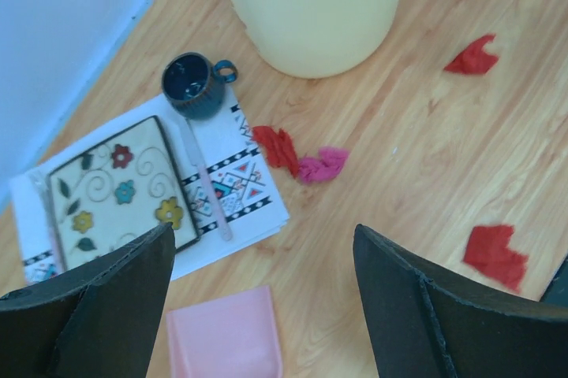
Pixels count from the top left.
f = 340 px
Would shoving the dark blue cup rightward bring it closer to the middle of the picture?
yes
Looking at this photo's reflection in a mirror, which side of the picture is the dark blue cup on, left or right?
right
